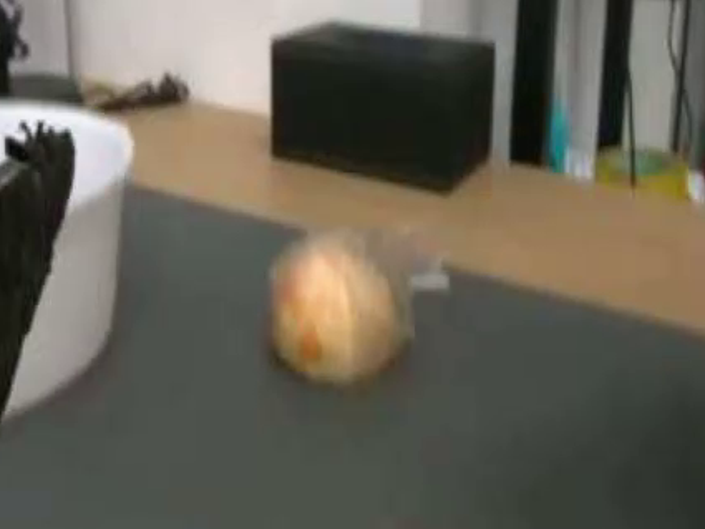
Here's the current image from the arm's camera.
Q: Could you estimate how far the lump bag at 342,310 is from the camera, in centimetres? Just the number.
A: 47
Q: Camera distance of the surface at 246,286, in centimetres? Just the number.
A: 60
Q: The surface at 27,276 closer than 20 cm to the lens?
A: yes
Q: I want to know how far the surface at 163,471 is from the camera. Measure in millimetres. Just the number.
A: 428
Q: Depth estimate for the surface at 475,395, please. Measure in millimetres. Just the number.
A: 485
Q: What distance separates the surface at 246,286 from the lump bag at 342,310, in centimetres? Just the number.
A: 15
